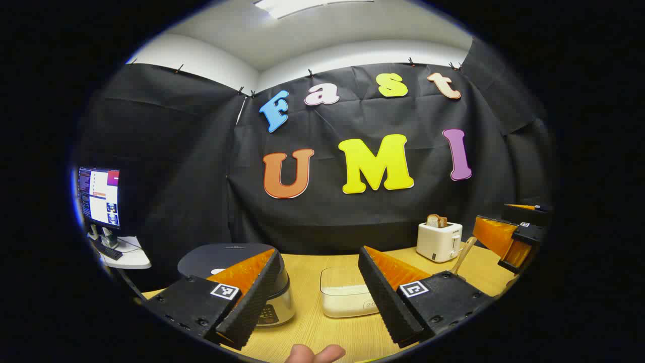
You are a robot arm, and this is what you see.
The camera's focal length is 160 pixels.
Which lies at the greater depth: the spot at (407, 179) or the spot at (227, 286)?
=> spot at (407, 179)
What is the distance between the camera and the white toaster at (439, 241)? Give it in mm. Digits only.
=> 419
Which is farther from the spot the photo was taken from, the spot at (365, 225) or the spot at (453, 225)?
=> spot at (365, 225)
Tell me how far into the scene the spot at (321, 241) sits, measured from the camera. Give it in mm. Digits only.
=> 713
